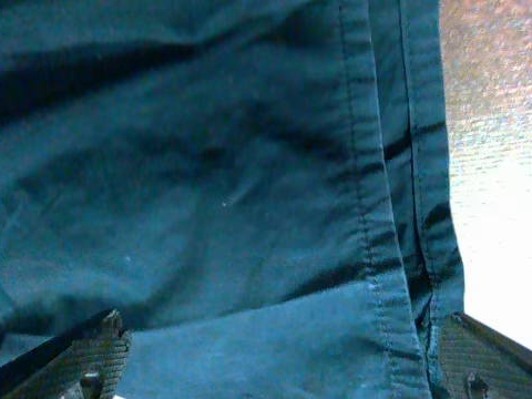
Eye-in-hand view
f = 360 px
How far is the hem seen at x=396, y=255 from me, looking through this camera, in m? Number only. -> 0.171
Give the horizontal offset in the image from the fingertips to the hem seen at x=396, y=255. Measure in m. Number only. Count right as positive. -> +0.054
